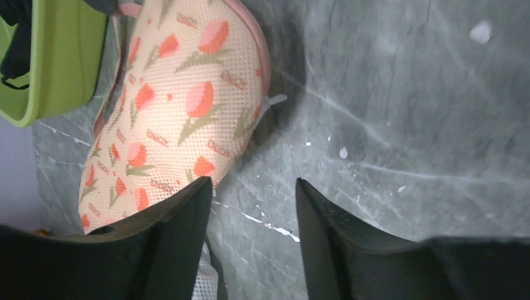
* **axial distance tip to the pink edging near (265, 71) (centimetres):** 8.7
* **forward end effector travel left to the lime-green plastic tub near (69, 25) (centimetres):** 20.1
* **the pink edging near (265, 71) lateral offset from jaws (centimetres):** 0.6 to the right
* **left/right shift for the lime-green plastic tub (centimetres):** 20.4 to the left
